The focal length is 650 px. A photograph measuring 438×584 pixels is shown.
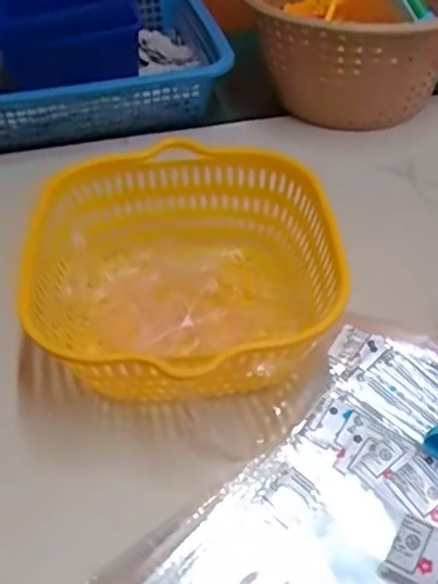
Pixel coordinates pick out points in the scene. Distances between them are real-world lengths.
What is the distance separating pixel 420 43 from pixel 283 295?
275mm

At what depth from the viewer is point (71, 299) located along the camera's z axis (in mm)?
441

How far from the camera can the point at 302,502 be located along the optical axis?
13.97 inches

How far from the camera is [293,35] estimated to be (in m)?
0.594

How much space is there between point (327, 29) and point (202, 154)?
0.617 ft

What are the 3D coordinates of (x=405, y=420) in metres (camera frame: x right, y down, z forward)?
(0.115, 0.080, 0.393)

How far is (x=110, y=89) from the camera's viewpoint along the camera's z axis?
604 millimetres

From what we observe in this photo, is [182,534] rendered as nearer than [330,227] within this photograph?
Yes

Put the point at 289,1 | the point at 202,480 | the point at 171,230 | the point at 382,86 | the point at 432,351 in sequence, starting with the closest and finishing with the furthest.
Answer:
the point at 202,480 < the point at 432,351 < the point at 171,230 < the point at 382,86 < the point at 289,1

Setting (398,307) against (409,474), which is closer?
(409,474)

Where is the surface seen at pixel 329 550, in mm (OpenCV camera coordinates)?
(59, 137, 335)

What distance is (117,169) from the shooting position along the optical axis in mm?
483

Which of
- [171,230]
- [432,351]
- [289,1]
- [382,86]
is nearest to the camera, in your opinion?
[432,351]

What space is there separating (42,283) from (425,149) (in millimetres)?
402

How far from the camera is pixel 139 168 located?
0.485 meters

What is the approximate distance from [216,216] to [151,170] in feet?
0.199

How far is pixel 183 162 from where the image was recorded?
1.605ft

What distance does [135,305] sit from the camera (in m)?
0.470

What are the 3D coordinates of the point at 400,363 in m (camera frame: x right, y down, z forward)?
(0.121, 0.047, 0.425)

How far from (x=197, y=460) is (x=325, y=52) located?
0.390 meters

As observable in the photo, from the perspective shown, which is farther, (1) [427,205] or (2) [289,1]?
(2) [289,1]

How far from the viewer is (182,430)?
40.6 cm

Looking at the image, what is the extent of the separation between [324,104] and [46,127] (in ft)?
0.886
